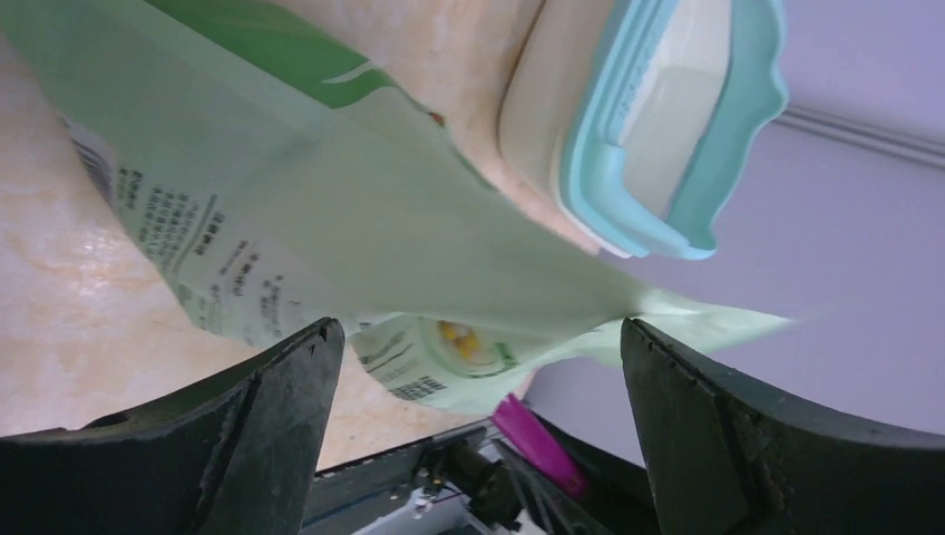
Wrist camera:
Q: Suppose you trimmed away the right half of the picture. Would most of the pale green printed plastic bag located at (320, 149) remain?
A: yes
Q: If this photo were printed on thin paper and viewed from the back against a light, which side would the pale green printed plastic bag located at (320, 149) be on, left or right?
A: right
